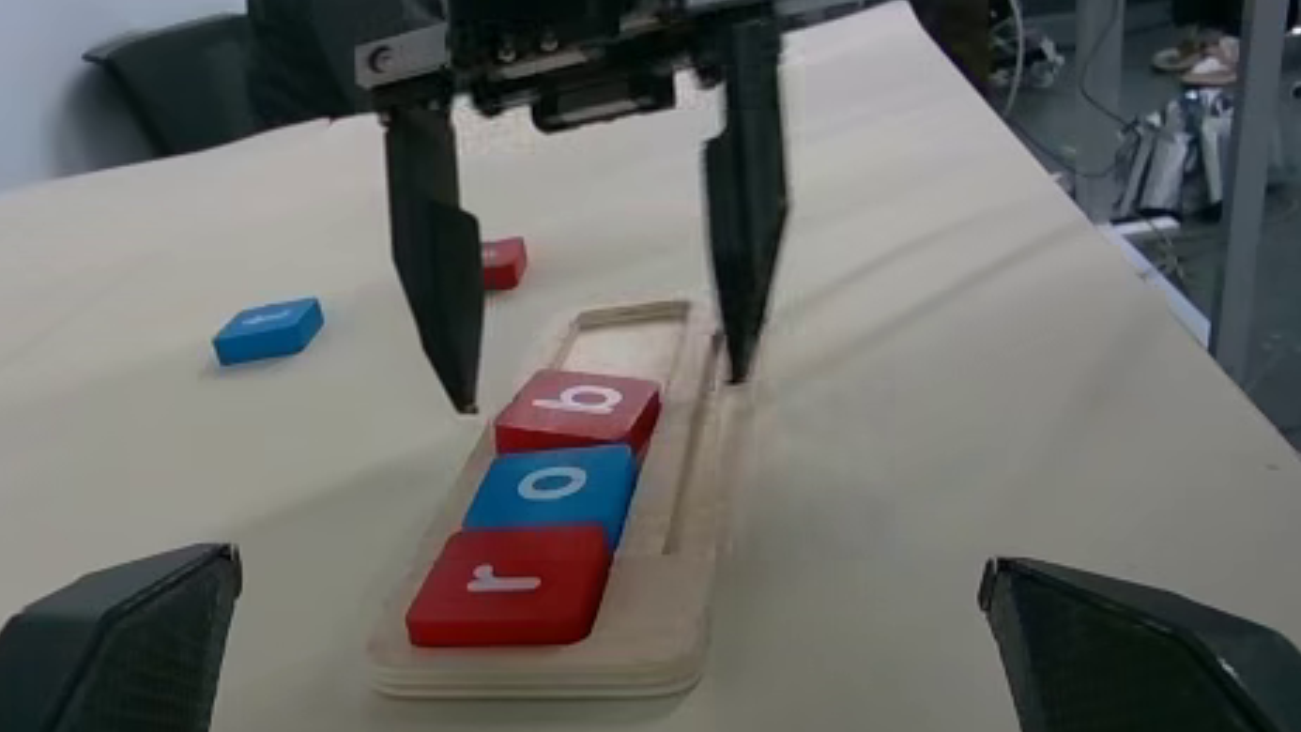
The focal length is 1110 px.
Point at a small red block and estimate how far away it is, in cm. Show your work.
Position in the image: (508, 587)
Edges: (422, 593), (604, 583)
Apparent span = sqrt((604 - 422)^2 + (593 - 583)^2) = 182 px
True span: about 3.4 cm
Distance from the camera = focal length * true span / apparent span = 1110 * 3.4 / 182 = 20.7 cm
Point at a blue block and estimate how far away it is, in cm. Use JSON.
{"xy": [530, 488], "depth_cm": 22.8}
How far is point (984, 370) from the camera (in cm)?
26.3
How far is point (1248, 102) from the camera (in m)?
1.256
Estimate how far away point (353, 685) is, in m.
0.207
